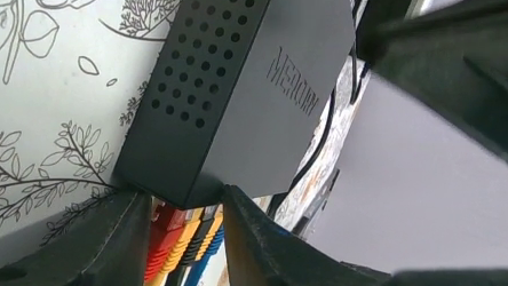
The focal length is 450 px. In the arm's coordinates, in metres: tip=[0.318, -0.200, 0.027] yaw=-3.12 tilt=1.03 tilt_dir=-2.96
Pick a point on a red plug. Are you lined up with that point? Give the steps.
Red plug: at (167, 224)
Spot straight below the gripper: (149, 176)
Error right in the image ≈ -0.009 m, after correcting for the viewing angle (in raw pixels, the point is right of the landing spot)
Error up in the image ≈ -0.008 m
Image right, in the arm's axes = (cos(yaw), sin(yaw)) = (cos(-3.12), sin(-3.12)) = (-1.000, -0.022)
Image up, in the arm's axes = (-sin(yaw), cos(yaw)) = (0.022, -1.000)
Move = error right × image right + error up × image up = -0.009 × (-1.000, -0.022) + (-0.008) × (0.022, -1.000) = (0.009, 0.008) m
Goal = tip + move = (0.318, -0.200) + (0.009, 0.008) = (0.327, -0.192) m
Length of the move = √(0.009² + 0.008²) = 0.012 m
Lined up (within 0.02 m)? 0.012 < 0.02, so yes
